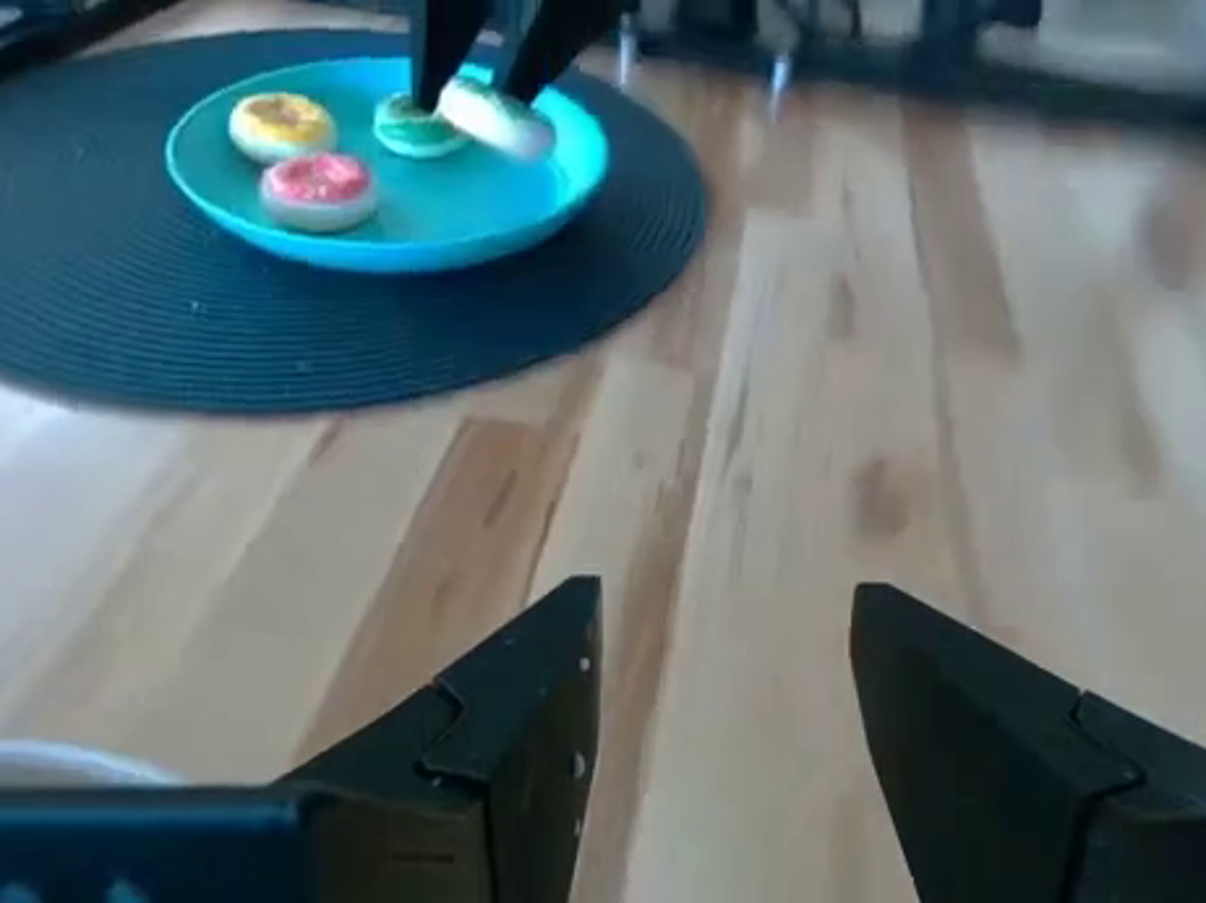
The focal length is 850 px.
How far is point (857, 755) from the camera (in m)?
0.23
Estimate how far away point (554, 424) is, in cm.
32.0
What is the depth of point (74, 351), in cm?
32.7
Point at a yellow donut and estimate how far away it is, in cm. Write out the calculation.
Location: (283, 129)
Edge pixels: (231, 127), (332, 127)
Size in the image = 332 - 231 = 101 px
True size ≈ 4.8 cm
Depth = focal length · true size / size in the image = 850 · 4.8 / 101 = 40.4 cm
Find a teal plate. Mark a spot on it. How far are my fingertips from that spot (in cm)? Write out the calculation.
Where the fingertips would meet: at (748, 624), depth ≈ 11.0 cm
Teal plate: at (473, 204), depth ≈ 42.4 cm
Forward = object depth - fingertip depth = 42.4 - 11.0 = 31.4 cm
Right of the fingertips ≈ -10.9 cm
Down from the fingertips ≈ -15.6 cm
Total distance = √(forward² + right² + down²) = √(31.4² + (-10.9)² + (-15.6)²) = 36.7 cm
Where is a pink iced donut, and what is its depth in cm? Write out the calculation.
Location: (317, 186)
Edge pixels: (262, 191), (374, 191)
Size in the image = 374 - 262 = 112 px
True size ≈ 4.9 cm
Depth = focal length · true size / size in the image = 850 · 4.9 / 112 = 37.2 cm
